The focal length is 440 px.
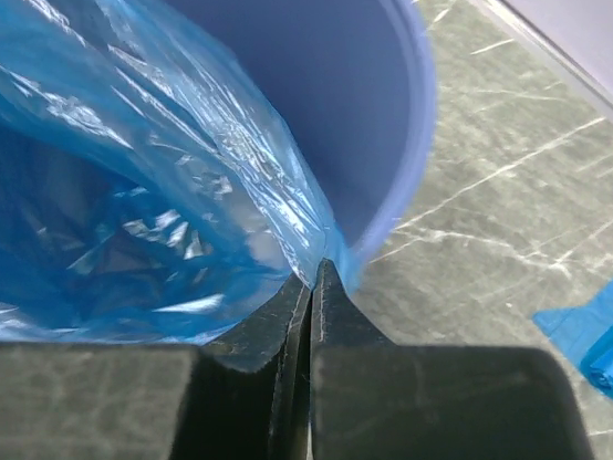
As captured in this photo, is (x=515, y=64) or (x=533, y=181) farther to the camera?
(x=515, y=64)

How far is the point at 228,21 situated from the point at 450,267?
1.037 feet

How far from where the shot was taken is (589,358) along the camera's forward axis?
42.8 cm

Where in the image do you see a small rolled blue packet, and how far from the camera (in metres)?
(612, 334), 0.435 metres

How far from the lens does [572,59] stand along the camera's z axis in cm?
53.2

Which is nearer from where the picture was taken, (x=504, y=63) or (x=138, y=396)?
(x=138, y=396)

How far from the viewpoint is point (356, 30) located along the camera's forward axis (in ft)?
0.79

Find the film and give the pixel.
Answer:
(169, 129)

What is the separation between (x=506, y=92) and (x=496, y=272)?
22.7 centimetres

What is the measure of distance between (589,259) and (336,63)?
37.7cm

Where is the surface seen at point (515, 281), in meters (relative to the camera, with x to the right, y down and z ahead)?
(0.222, 0.055, 0.450)

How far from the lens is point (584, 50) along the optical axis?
51.7 centimetres

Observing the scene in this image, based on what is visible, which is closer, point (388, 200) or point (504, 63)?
point (388, 200)

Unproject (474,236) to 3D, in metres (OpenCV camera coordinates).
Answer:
(0.182, 0.007, 0.462)

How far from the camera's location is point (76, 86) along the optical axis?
194 mm

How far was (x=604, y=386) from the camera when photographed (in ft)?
1.36

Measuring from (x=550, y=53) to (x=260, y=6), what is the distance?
43.7cm

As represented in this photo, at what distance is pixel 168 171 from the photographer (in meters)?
0.19

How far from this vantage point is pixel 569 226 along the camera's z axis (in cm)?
46.9
